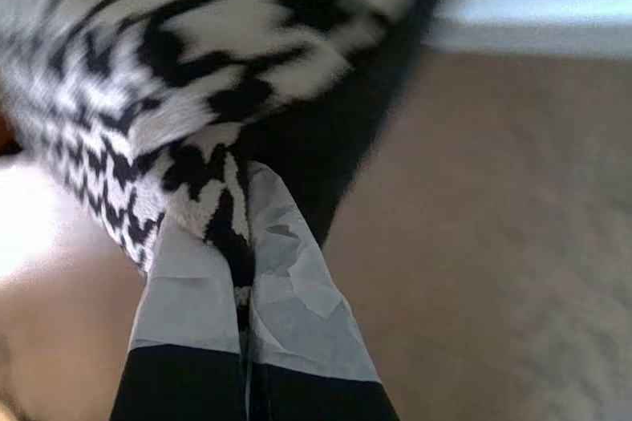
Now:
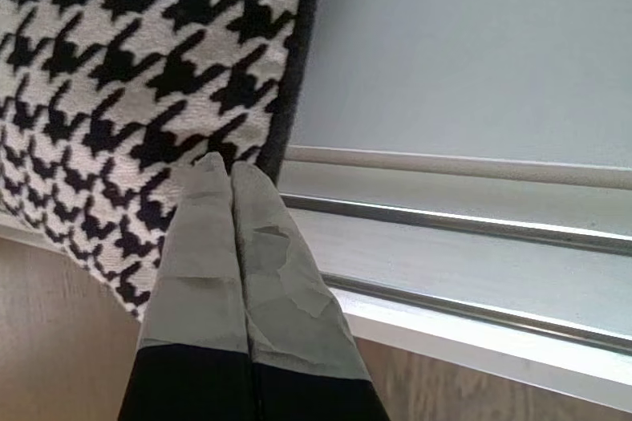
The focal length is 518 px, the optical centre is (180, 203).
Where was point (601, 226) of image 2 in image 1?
out of view
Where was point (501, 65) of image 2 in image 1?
out of view
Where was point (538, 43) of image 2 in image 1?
out of view
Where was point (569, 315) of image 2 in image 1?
out of view
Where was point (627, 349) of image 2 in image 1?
out of view
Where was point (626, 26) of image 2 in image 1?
out of view
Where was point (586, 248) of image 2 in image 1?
out of view
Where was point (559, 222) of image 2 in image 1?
out of view
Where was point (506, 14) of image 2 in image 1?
out of view
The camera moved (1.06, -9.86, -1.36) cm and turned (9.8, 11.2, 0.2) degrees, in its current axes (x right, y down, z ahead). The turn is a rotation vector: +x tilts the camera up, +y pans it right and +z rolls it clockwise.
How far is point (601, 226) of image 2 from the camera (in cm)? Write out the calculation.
In image 1: out of view, so can't triangulate
Estimated depth ~ 20.5 cm
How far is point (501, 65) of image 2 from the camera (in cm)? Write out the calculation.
In image 1: out of view, so can't triangulate
Estimated depth ~ 20.5 cm
